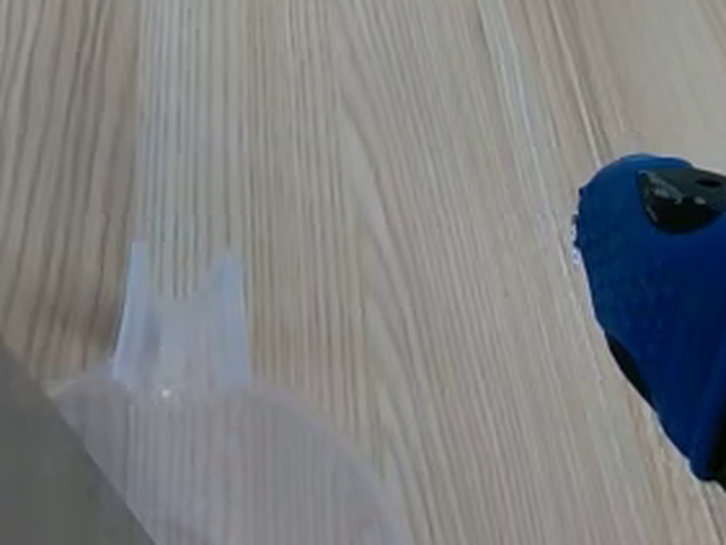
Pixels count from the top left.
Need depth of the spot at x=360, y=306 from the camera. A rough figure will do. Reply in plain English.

Around 13 in.

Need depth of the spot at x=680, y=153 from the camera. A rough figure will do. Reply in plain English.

Around 16 in.

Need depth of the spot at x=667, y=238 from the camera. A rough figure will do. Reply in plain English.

Around 4 in.

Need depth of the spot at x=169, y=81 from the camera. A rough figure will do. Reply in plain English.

Around 14 in.

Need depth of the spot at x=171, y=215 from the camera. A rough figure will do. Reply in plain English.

Around 13 in.

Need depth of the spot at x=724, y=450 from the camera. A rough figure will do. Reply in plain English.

Around 4 in.

